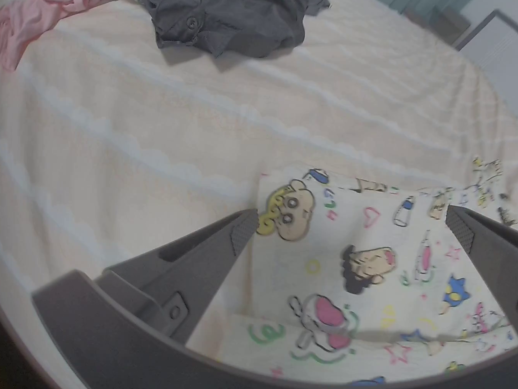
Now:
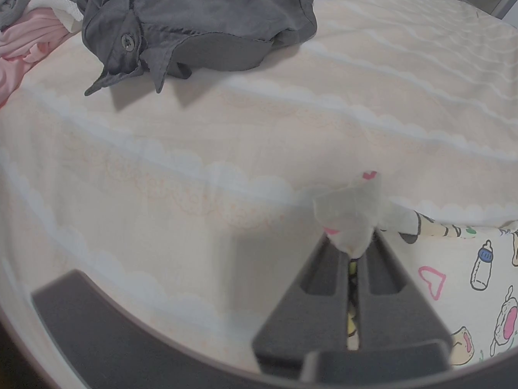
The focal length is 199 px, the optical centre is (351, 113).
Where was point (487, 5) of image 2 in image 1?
[449, 36]
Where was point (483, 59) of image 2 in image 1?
[430, 78]
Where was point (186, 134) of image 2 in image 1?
[223, 87]
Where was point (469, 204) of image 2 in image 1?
[395, 162]
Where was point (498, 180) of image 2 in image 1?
[420, 155]
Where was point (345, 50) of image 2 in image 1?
[322, 56]
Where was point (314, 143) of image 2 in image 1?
[300, 106]
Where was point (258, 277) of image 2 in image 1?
[264, 167]
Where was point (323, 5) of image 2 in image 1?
[310, 21]
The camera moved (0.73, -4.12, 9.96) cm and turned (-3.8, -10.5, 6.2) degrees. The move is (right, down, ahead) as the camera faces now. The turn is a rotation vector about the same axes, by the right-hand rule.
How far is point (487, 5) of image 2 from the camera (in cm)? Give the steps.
Match in image 1: (449, 36)
Lens distortion: too large to triangulate
Estimated depth ≈ 101.0 cm
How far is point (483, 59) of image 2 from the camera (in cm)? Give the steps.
Match in image 1: (430, 78)
Lens distortion: too large to triangulate
Estimated depth ≈ 43.1 cm
